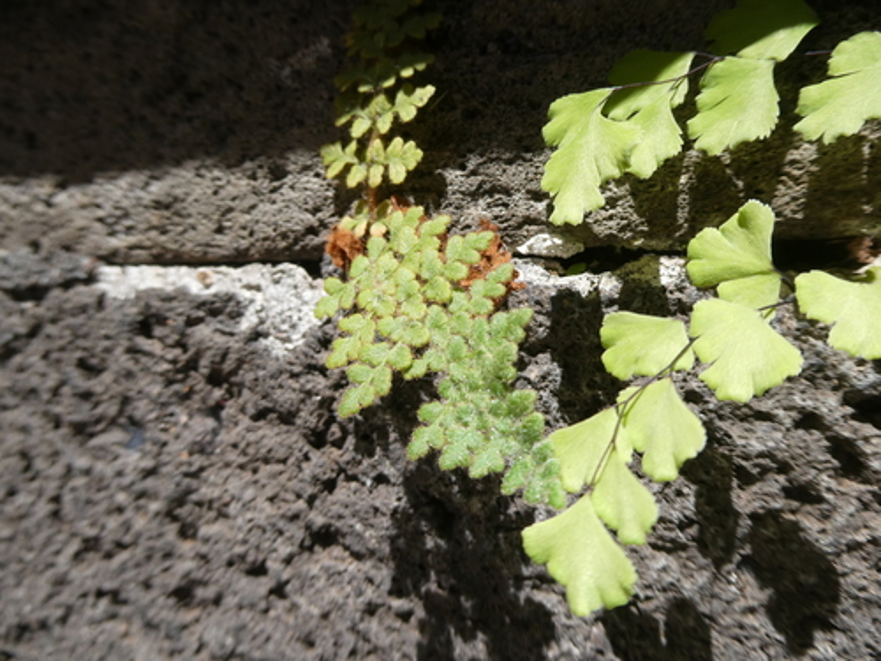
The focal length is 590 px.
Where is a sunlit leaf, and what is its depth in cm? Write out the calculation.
Pixel: (584, 154)
Opposite edges: (566, 222), (598, 90)
Apparent size = √((598 - 566)² + (222 - 90)²) = 136 px
Real size ≈ 1.7 cm
Depth = focal length × real size / apparent size = 590 × 1.7 / 136 = 7.4 cm
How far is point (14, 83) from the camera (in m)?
0.105
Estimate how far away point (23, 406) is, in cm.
10.6
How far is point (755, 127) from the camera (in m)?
0.067
